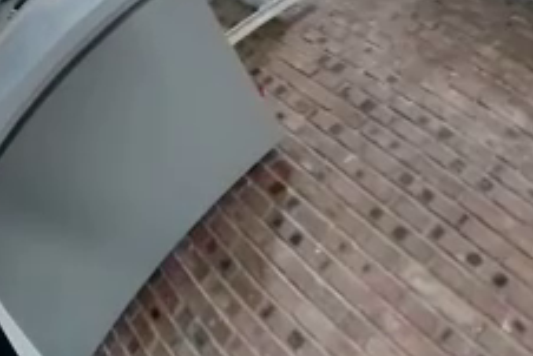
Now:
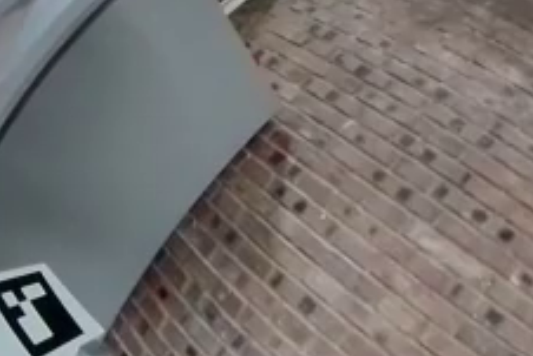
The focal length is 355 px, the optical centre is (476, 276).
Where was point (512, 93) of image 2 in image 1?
[515, 135]
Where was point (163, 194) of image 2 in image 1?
[161, 217]
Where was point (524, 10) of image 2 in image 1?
[532, 51]
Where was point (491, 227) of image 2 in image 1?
[485, 271]
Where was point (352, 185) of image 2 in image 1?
[349, 220]
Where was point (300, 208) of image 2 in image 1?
[296, 240]
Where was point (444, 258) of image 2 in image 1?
[436, 300]
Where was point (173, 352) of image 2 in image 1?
out of view
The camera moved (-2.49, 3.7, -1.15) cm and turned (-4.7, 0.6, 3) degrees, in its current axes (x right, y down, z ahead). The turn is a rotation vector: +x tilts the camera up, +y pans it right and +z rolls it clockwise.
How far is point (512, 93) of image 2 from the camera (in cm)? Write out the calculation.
In image 1: (515, 135)
Lens distortion: too large to triangulate
Estimated depth ≈ 93.4 cm
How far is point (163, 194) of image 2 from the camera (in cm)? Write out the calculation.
In image 1: (161, 217)
Lens distortion: too large to triangulate
Estimated depth ≈ 66.3 cm
